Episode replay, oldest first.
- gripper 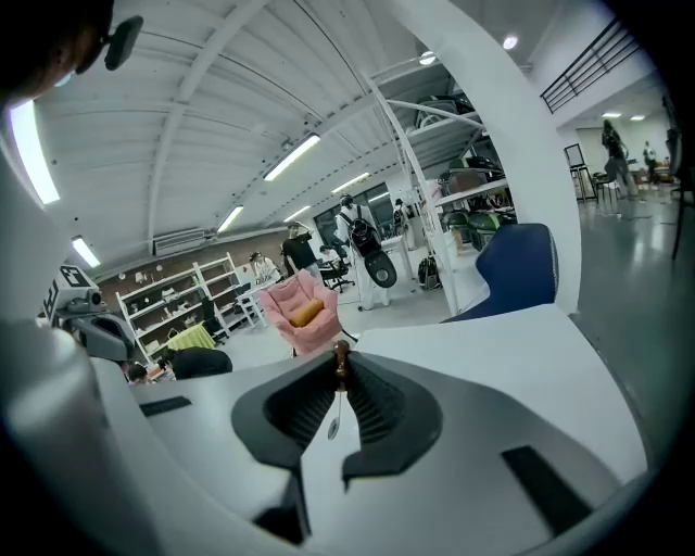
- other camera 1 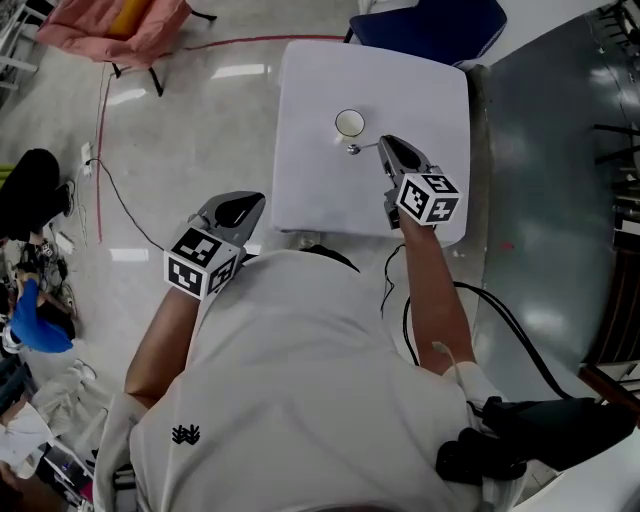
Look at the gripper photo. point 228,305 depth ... 4.0 m
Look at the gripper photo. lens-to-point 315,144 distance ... 2.7 m
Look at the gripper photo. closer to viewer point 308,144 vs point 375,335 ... Point 375,335
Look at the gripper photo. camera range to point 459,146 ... 1.0 m
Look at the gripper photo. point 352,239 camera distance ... 2.0 m
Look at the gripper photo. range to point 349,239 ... 2.1 m
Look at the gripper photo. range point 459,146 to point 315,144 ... 2.7 m
